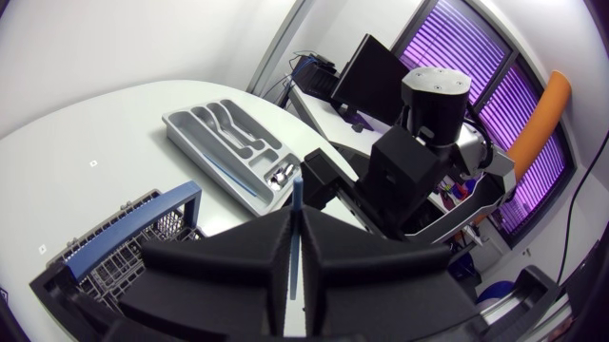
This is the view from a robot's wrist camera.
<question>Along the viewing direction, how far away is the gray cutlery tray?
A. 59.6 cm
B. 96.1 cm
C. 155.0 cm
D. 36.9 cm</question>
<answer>A</answer>
